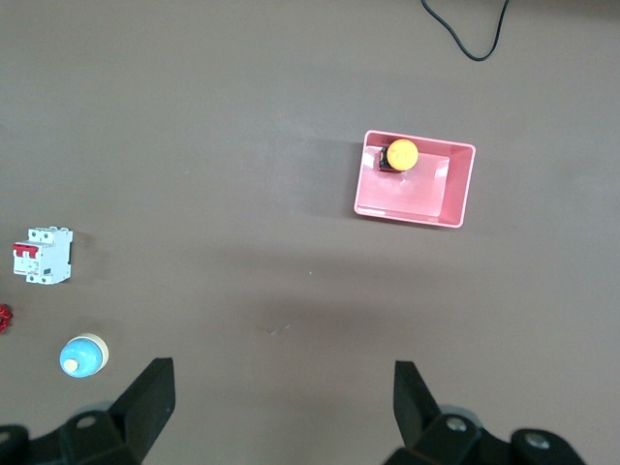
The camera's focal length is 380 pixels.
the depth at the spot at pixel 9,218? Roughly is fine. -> 567 mm
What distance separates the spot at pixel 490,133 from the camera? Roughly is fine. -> 547 mm
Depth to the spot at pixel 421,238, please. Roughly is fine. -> 566 mm
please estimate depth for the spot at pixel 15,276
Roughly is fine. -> 577 mm
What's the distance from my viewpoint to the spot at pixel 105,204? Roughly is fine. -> 564 mm
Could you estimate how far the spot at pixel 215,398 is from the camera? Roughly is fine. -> 596 mm
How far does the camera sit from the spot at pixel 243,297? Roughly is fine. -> 578 mm
